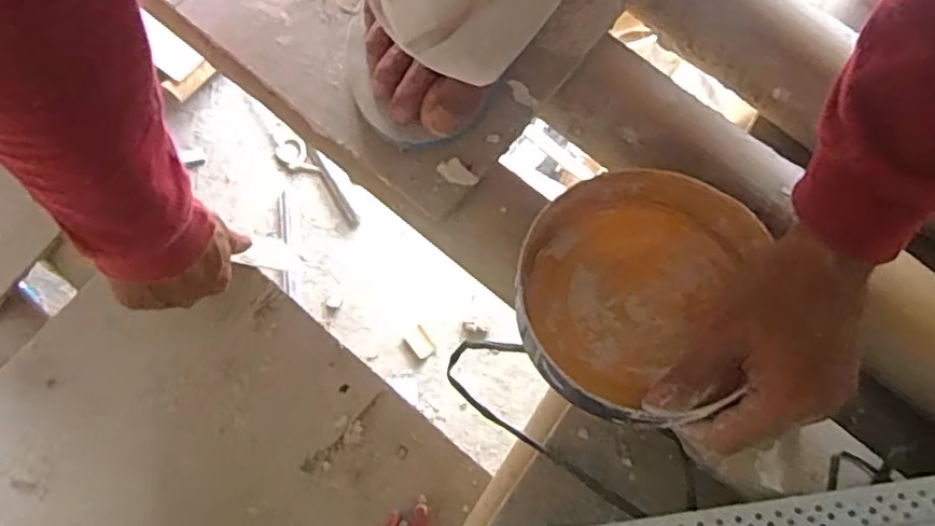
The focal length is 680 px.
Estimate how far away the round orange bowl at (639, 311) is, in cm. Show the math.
Opposite edges: (684, 174), (559, 395)
Actual span ≈ 14.5 cm
Span in the image = √((684 − 559)² + (395 − 174)²) = 254 px
Depth = focal length × actual span / span in the image = 680 × 14.5 / 254 = 38.8 cm
